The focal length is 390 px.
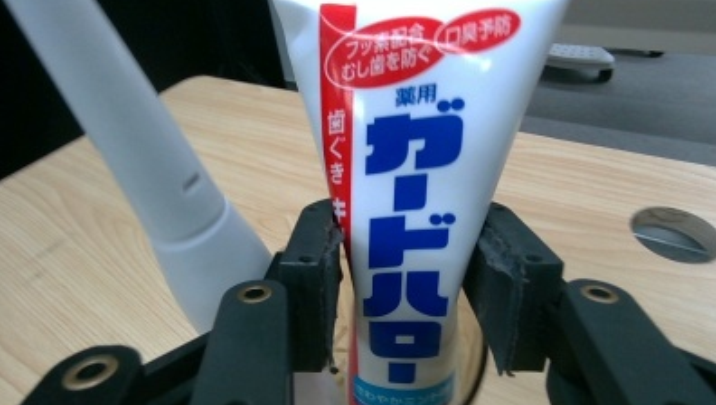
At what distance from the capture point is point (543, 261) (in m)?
0.070

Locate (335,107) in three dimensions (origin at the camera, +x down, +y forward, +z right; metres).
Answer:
(-0.018, 0.076, -0.004)

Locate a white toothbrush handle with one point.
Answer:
(167, 185)

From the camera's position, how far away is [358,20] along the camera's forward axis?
0.068m

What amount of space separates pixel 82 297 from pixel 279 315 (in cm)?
27.4

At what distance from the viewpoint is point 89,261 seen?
11.58 inches

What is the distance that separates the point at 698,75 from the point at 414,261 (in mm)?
1918

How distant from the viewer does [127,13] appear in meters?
1.166

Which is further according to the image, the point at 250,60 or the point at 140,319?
the point at 250,60

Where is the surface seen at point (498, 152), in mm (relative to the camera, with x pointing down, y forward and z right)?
(-10, 75, 27)

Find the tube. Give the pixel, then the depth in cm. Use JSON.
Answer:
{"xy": [411, 212], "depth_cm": 8.0}

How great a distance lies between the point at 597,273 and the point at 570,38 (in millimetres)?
1100

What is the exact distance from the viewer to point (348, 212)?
84mm

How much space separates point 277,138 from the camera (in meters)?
0.390

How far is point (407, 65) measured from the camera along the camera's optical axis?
6.9cm

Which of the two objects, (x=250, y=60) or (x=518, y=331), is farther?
(x=250, y=60)

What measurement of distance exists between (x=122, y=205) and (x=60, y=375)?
0.331 meters

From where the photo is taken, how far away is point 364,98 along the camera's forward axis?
0.241 ft

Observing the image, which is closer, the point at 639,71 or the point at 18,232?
the point at 18,232
